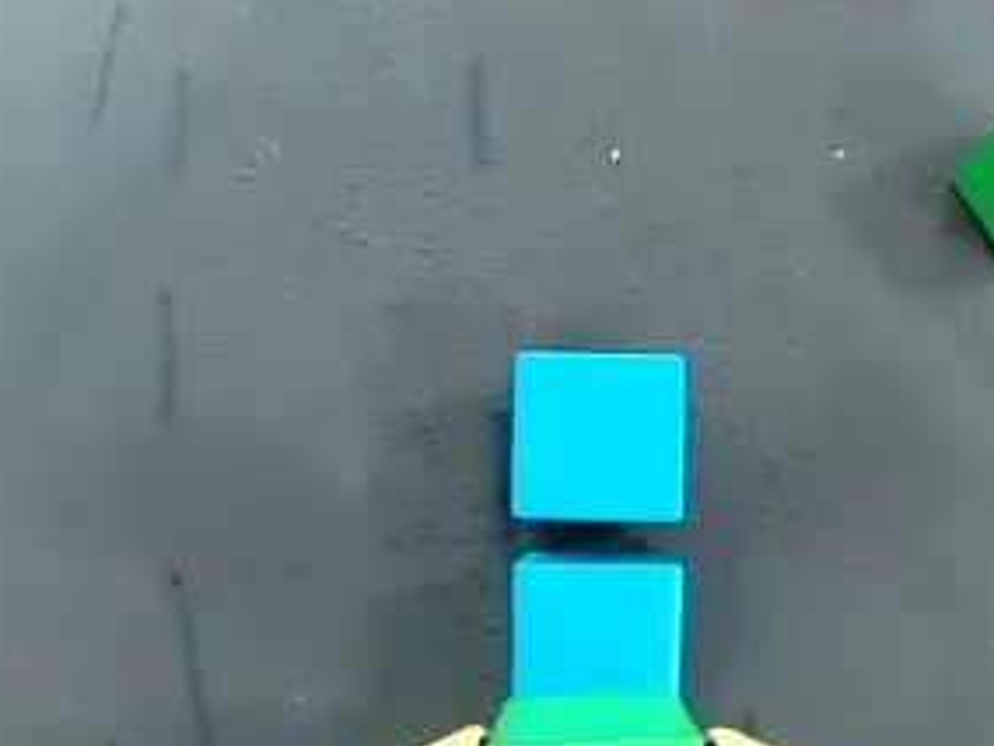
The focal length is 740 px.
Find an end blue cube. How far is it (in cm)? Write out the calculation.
Location: (600, 436)
Edges: (511, 434), (683, 439)
Span in the image = √((683 − 511)² + (439 − 434)²) = 172 px
Real span ≈ 3.0 cm
Depth = focal length × real span / span in the image = 740 × 3.0 / 172 = 12.9 cm
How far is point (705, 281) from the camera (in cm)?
16.0
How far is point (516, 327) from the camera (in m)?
0.16
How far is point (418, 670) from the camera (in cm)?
15.6
